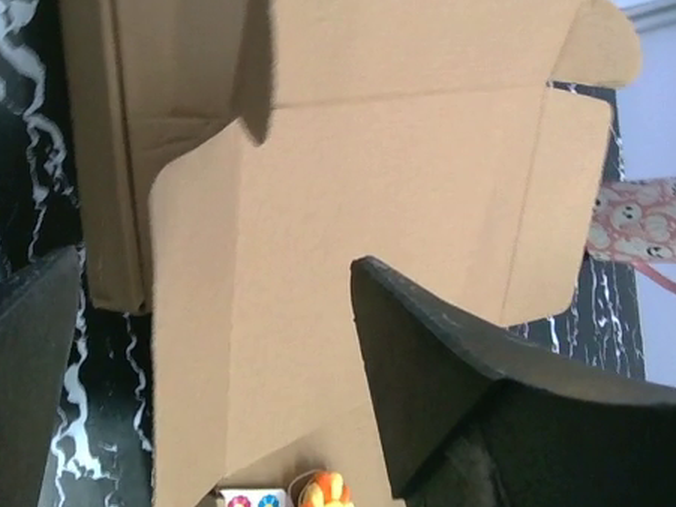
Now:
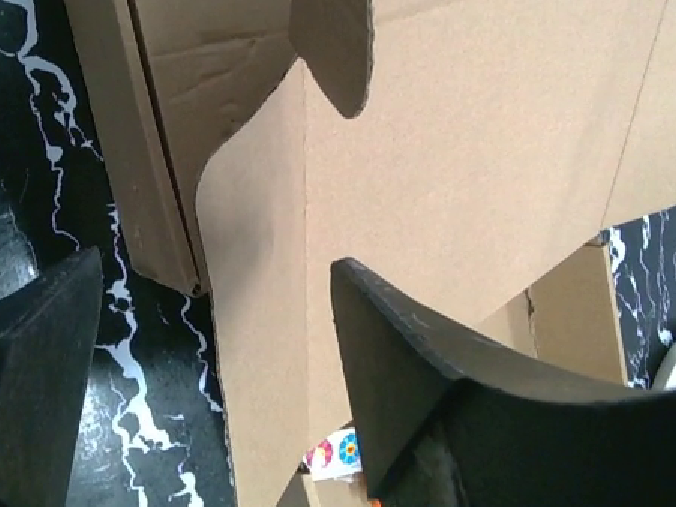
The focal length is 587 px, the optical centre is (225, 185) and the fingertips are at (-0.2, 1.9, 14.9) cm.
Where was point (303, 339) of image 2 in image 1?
[226, 360]
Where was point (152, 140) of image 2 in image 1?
[121, 180]
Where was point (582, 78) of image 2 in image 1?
[469, 184]
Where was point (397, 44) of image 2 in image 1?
[312, 126]
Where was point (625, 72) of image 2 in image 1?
[507, 189]
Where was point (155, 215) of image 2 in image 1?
[116, 244]
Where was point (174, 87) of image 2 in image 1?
[145, 143]
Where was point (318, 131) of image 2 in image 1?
[249, 178]
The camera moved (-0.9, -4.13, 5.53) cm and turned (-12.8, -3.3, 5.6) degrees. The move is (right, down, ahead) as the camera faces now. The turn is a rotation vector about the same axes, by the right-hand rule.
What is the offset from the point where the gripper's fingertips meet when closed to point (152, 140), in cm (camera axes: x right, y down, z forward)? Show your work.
Same point in image 1: (121, 180)
Lens distortion: small
With the camera's turn undone = (121, 180) rotated by (12.8, 3.3, -5.6) degrees = (147, 56)
Parallax in y = 56 - 140 = -84 px
Pixels from centre = 56 - 185 = -129 px
Depth = (focal length * move down - pixels from centre * move ahead) / parallax = (587 * (-4.13) - (-129) * 5.53) / (-84) = (-2424.31 - (-713.37)) / (-84) = -1710.94 / (-84) = 20.4 cm
Right of the camera = (x - centre x) * depth / focal length = (152 - 225) * 20.4 / 587 = -2.5 cm
Down from the camera = (y - centre y) * depth / focal length = (140 - 185) * 20.4 / 587 = -1.6 cm
From the fingertips = (right, down, depth) - fingertips = (-2.5, -1.6, 20.4) - (-0.2, 1.9, 14.9) = (-2.3, -3.5, 5.5) cm
Between the fingers? no
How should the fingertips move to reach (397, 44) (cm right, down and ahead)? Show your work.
Same point in image 1: (312, 126)
Lens distortion: small
With the camera's turn undone = (312, 126) rotated by (12.8, 3.3, -5.6) degrees = (339, -24)
Parallax in y = -24 - 44 = -68 px
Pixels from centre = -24 - 185 = -209 px
Depth = (focal length * move down - pixels from centre * move ahead) / parallax = (587 * (-4.13) - (-209) * 5.53) / (-68) = (-2424.31 - (-1155.77)) / (-68) = -1268.54 / (-68) = 18.7 cm
Right of the camera = (x - centre x) * depth / focal length = (397 - 225) * 18.7 / 587 = 5.5 cm
Down from the camera = (y - centre y) * depth / focal length = (44 - 185) * 18.7 / 587 = -4.5 cm
From the fingertips = (right, down, depth) - fingertips = (5.5, -4.5, 18.7) - (-0.2, 1.9, 14.9) = (5.7, -6.4, 3.8) cm
Between the fingers? no
